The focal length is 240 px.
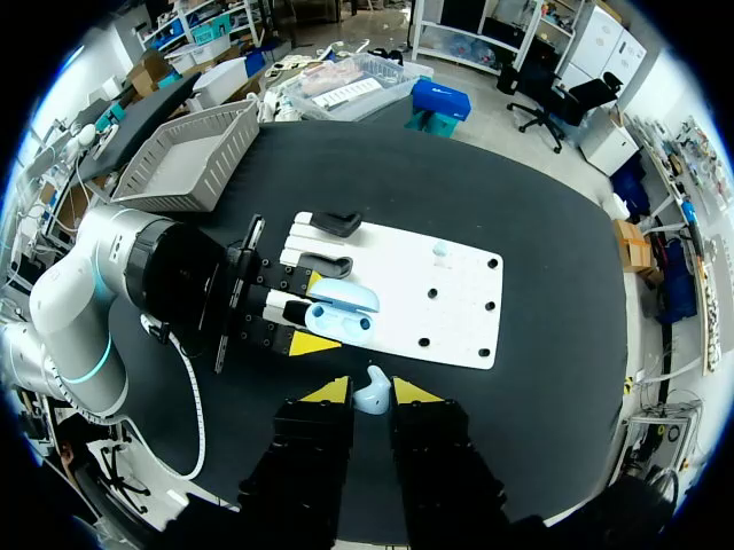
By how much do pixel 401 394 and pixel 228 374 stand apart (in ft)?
0.924

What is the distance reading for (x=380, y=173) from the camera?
1.165ft

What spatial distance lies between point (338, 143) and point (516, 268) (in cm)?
36.4

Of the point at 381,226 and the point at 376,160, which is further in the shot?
the point at 376,160

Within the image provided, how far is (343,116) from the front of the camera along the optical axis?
0.520m

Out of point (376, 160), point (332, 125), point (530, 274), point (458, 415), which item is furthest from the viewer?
point (332, 125)

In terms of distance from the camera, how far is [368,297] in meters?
0.156

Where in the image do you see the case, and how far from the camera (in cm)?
(341, 307), 16.5 cm

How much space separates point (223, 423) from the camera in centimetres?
24.9

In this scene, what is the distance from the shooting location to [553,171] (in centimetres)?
138.6

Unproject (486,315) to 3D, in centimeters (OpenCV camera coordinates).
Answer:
(14.8, 3.6, 28.6)

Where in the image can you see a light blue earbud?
(369,401)

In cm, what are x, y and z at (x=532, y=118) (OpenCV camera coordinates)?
(164.8, -173.9, 160.6)

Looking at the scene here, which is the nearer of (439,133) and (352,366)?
(352,366)

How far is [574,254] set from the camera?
327 millimetres

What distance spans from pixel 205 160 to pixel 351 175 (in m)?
0.238

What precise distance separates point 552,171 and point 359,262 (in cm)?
204.6

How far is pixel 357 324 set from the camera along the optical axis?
0.165m

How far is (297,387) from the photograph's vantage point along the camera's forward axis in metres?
0.267
